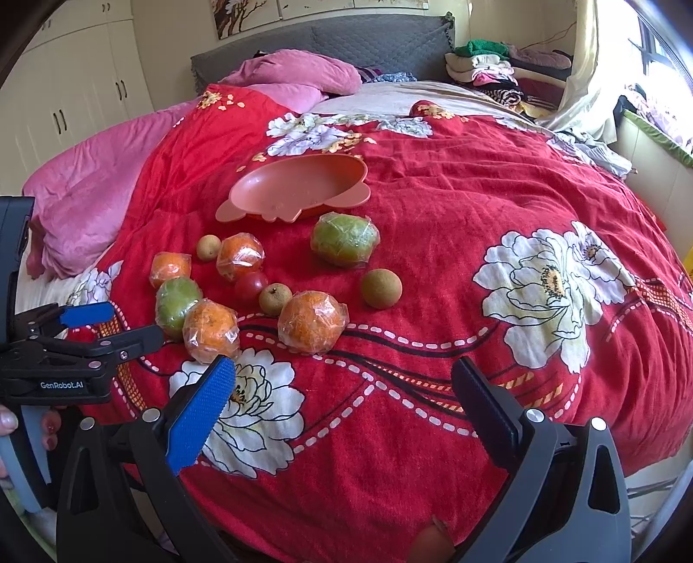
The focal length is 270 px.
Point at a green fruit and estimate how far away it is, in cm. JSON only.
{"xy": [345, 241], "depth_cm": 18.6}
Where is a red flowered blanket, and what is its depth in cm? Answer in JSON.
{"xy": [530, 264], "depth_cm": 16.0}
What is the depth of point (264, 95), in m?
0.50
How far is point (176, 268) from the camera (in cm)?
20.4
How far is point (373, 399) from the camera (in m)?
0.13
